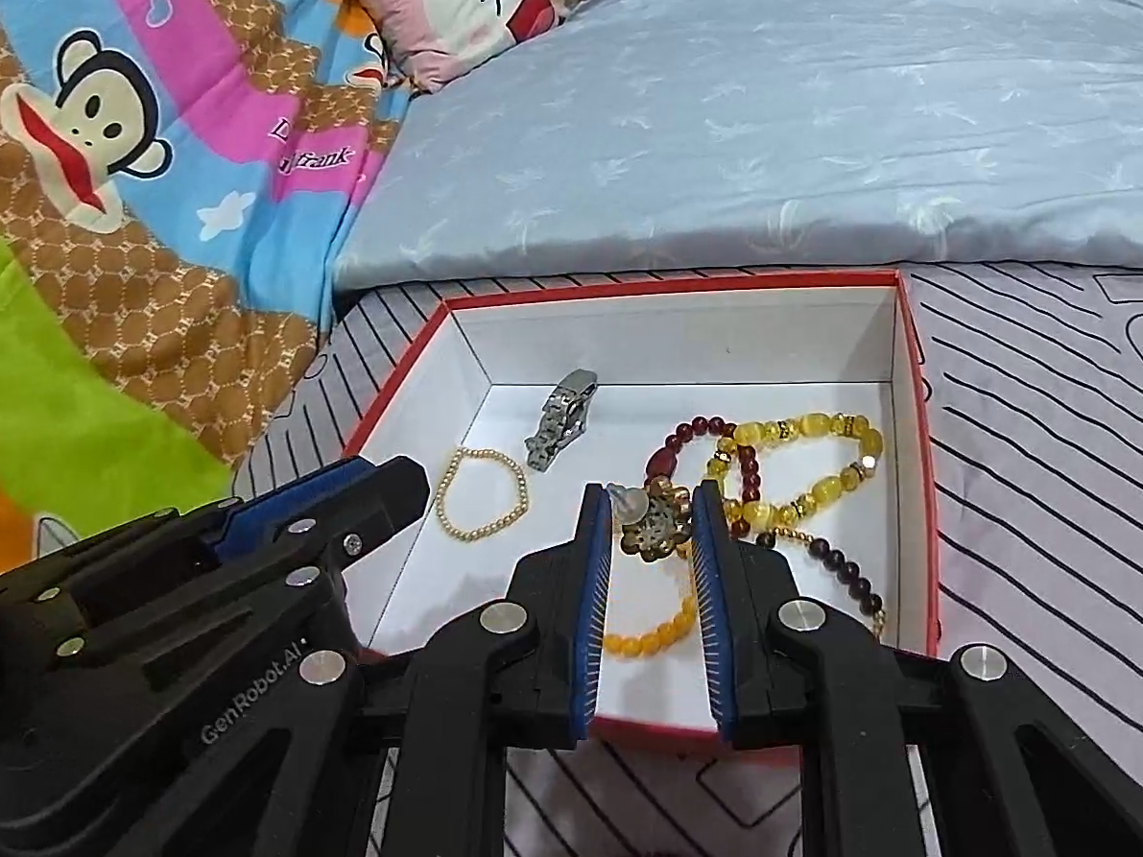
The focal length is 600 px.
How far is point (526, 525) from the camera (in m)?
0.261
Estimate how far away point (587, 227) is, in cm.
37.5
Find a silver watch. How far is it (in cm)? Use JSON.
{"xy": [562, 421], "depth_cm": 28.8}
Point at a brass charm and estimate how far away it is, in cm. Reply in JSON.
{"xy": [654, 528], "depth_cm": 12.9}
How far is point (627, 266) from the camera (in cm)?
37.1
